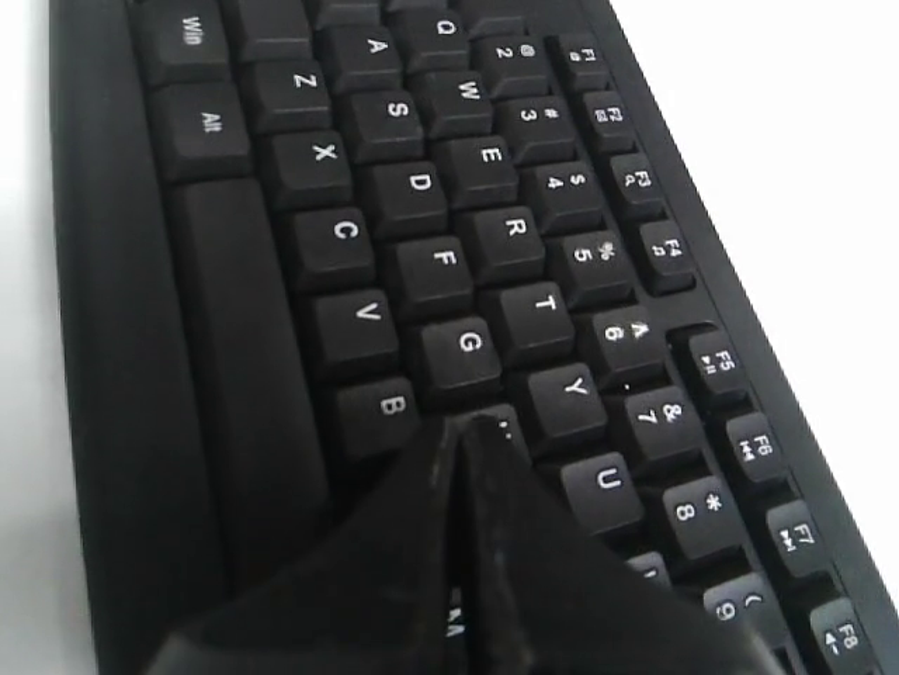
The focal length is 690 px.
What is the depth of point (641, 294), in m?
0.159
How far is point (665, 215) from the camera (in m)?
0.168
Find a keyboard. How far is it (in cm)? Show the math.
Pixel: (351, 221)
Opposite edges: (63, 337), (763, 337)
Size in pixels = 763 − 63 = 700 px
Actual size ≈ 14.8 cm
Distance = focal length × actual size / size in pixels = 690 × 14.8 / 700 = 14.6 cm
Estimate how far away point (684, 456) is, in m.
0.143
